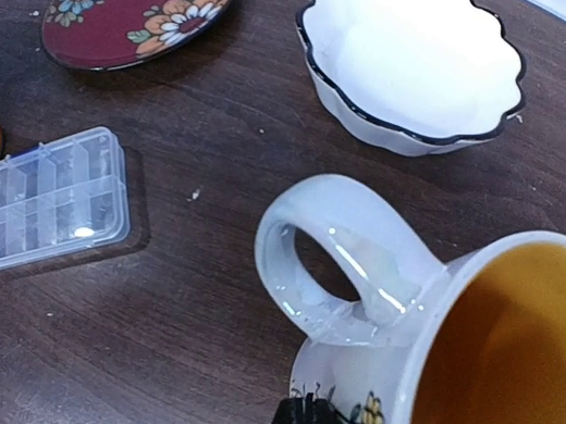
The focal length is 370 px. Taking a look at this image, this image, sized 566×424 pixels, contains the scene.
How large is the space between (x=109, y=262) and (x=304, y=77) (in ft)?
0.531

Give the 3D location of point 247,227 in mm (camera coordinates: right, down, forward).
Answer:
(-19, 8, 196)

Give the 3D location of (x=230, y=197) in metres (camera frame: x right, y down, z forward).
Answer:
(-0.029, -0.008, 0.201)

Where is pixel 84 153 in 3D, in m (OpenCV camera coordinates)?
(-0.113, -0.033, 0.188)

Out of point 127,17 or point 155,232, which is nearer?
point 155,232

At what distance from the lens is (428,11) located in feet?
0.703

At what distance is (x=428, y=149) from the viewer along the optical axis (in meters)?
0.176

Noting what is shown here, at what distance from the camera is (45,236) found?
0.578ft

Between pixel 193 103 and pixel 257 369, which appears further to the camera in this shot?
pixel 193 103

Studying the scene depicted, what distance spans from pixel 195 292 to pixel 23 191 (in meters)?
0.121

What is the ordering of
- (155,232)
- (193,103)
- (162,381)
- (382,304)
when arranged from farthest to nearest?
1. (193,103)
2. (155,232)
3. (162,381)
4. (382,304)

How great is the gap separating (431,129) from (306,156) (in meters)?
0.077

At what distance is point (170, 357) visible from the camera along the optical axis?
176 mm

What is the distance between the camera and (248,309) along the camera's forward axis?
184 millimetres

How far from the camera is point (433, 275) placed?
0.069m

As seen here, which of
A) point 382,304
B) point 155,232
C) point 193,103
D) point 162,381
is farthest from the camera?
point 193,103

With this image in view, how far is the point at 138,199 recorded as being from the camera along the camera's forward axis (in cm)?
20.0

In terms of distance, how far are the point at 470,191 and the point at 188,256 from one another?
167 mm

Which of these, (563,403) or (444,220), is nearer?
(563,403)

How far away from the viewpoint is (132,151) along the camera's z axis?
209 millimetres

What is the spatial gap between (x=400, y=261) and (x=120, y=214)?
0.155 m

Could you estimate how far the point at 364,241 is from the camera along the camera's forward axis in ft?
0.251

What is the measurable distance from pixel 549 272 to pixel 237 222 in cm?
15.2
